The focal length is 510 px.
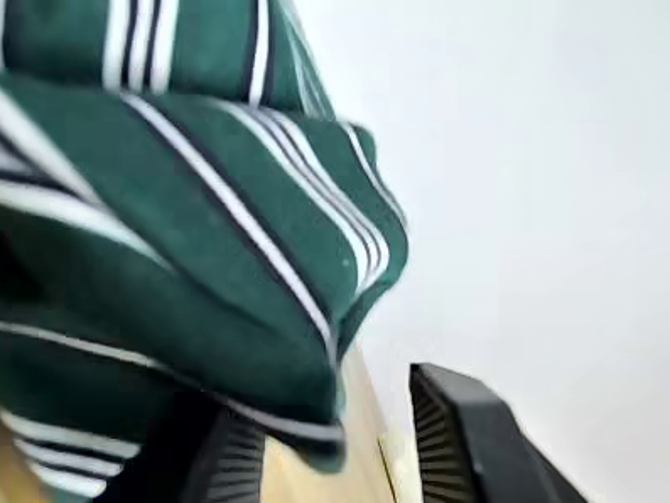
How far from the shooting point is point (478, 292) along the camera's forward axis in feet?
2.220

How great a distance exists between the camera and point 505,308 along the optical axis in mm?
680

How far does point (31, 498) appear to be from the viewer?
0.291 feet

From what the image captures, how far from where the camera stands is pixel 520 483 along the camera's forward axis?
6.3 cm
